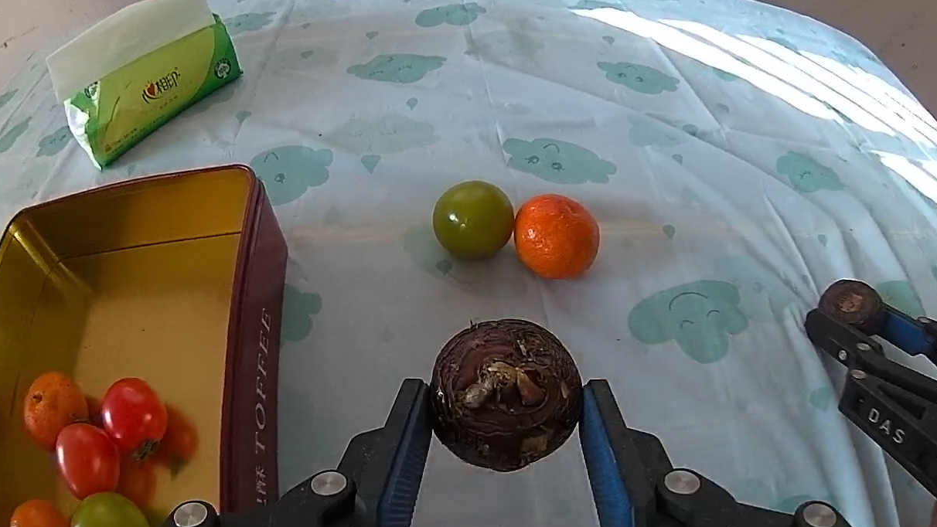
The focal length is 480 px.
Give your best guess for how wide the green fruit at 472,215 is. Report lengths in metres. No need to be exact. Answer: Looks like 0.04 m.
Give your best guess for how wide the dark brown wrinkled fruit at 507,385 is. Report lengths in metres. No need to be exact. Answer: Looks like 0.04 m.
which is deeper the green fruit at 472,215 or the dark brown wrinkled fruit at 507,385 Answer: That's the green fruit.
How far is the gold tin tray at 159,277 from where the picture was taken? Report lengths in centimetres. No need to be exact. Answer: I'd say 20 cm.
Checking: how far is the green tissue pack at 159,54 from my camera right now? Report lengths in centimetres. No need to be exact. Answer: Its depth is about 24 cm.
